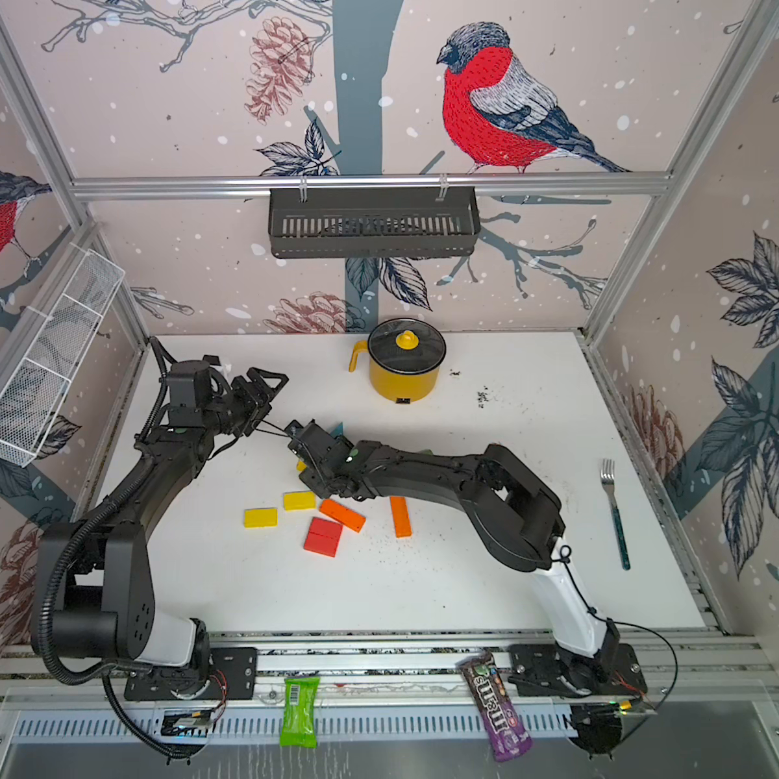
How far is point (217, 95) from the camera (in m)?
0.86
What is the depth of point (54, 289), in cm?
83.9
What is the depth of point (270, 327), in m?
1.26
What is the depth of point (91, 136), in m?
0.89
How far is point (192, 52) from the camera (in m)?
0.80
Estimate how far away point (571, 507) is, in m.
0.93
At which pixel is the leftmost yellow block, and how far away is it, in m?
(261, 517), 0.920 m
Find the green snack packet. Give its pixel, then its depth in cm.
(300, 694), 71.6 cm
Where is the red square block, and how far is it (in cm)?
(323, 536), 90.7 cm
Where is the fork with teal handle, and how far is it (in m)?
(607, 466), 0.962 m
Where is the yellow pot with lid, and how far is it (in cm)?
(404, 358), 104.4 cm
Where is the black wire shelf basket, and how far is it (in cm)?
(341, 222), 107.5 cm
